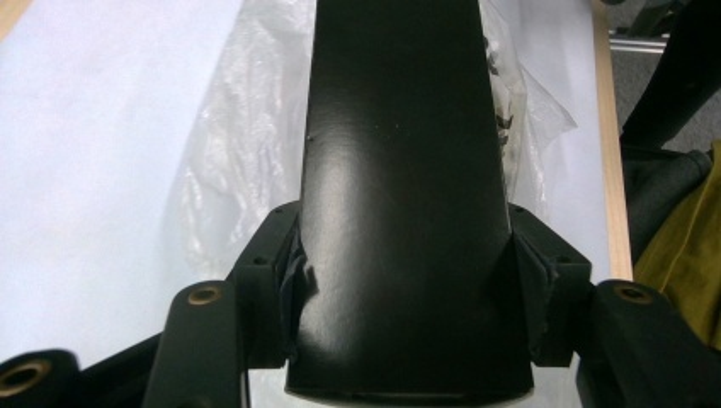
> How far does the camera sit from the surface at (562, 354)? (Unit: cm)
roughly 7.4 cm
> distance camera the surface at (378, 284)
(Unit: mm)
roughly 81 mm
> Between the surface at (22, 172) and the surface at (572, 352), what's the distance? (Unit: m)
roughly 0.351 m
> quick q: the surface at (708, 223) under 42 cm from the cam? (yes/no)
yes
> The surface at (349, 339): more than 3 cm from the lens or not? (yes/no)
yes
